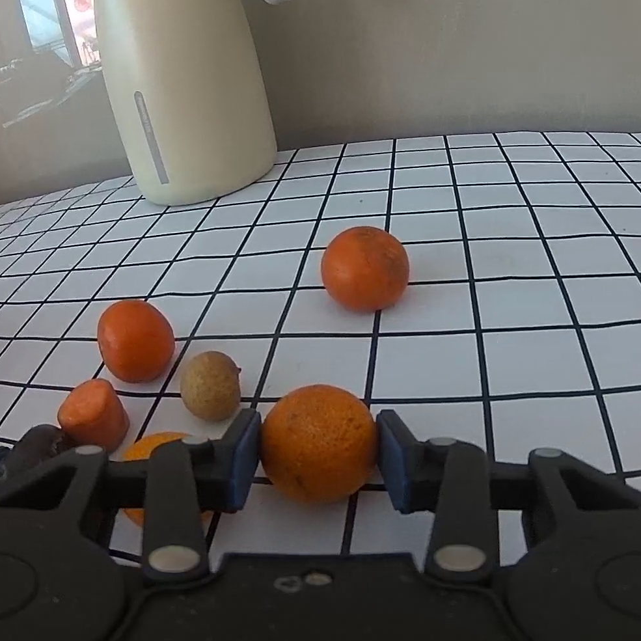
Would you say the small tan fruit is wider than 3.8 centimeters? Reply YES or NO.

NO

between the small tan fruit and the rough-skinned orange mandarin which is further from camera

small tan fruit

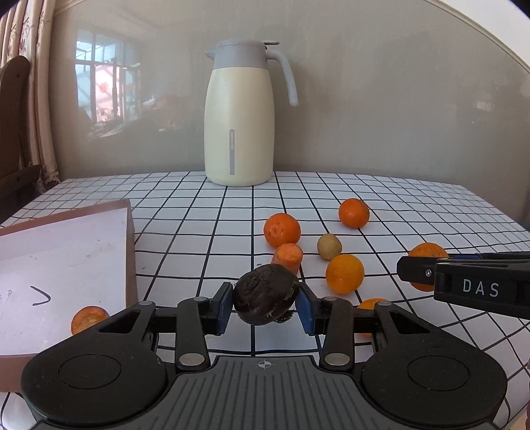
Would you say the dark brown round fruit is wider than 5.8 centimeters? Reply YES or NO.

NO

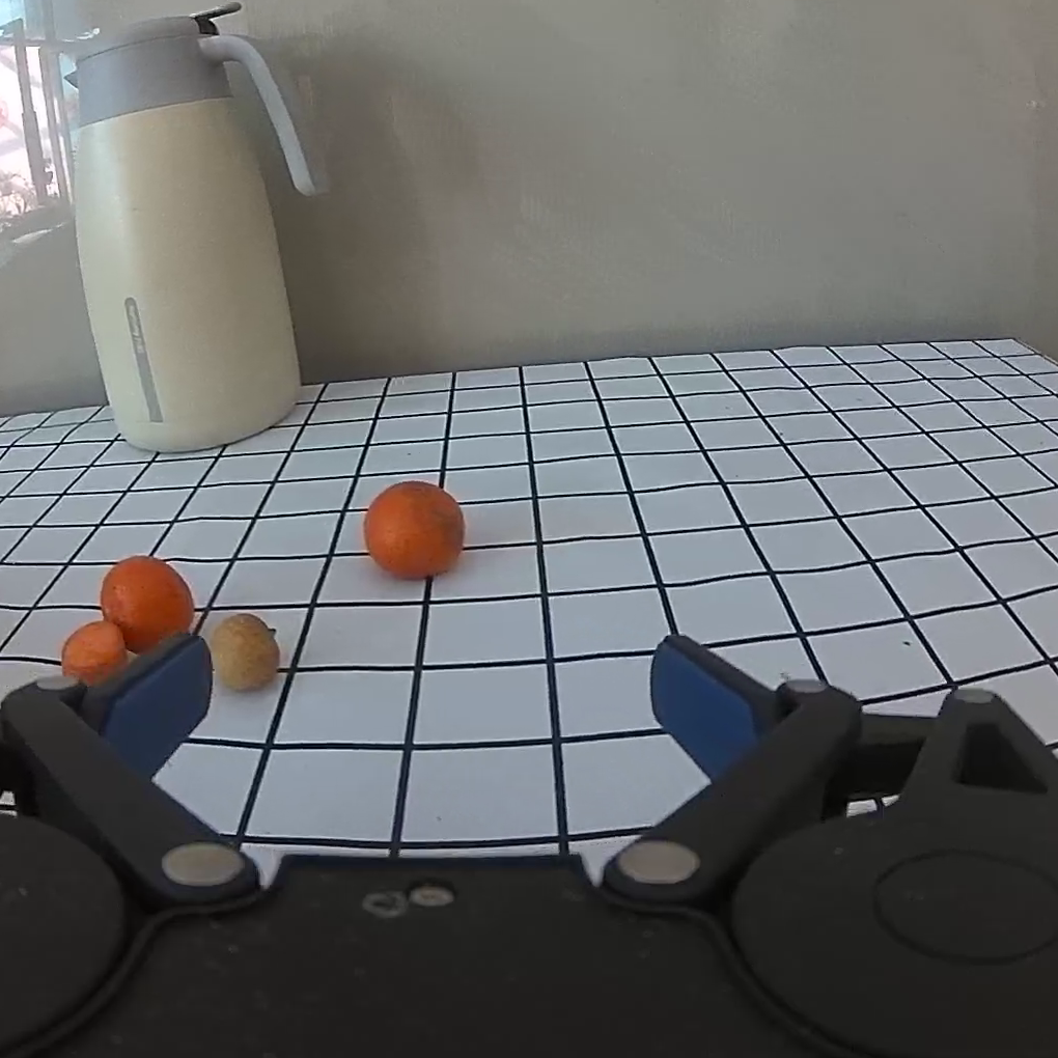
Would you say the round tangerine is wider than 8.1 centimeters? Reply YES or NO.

NO

